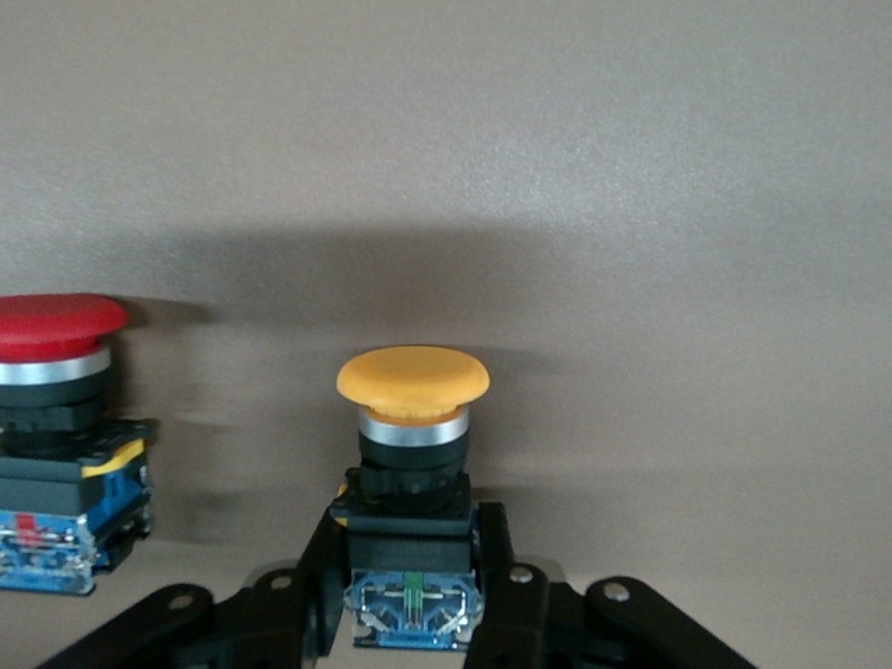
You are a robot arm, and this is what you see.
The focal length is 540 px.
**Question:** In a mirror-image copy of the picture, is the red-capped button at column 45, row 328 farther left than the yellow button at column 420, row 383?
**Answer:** no

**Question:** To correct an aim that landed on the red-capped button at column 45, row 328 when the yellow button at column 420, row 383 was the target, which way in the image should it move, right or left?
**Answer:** right

